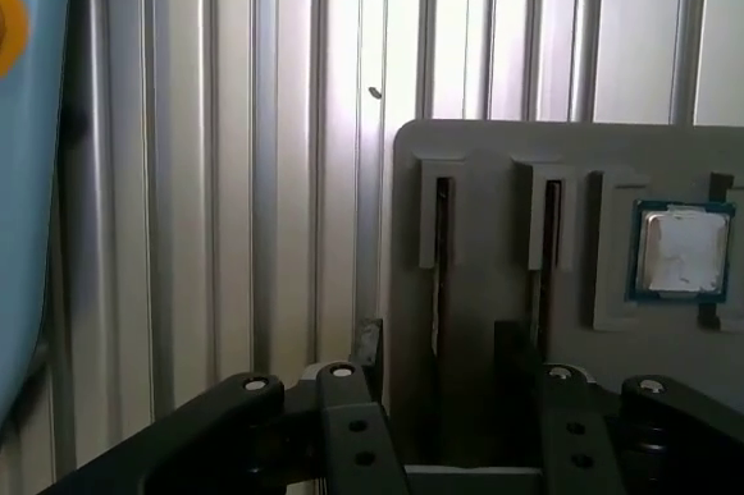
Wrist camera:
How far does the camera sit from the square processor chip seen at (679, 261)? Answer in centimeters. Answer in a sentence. Measured from the camera, the square processor chip seen at (679, 261) is 17.9 centimeters away.
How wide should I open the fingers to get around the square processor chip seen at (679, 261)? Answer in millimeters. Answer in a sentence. The physical width of the square processor chip seen at (679, 261) comes out to 35 millimeters.
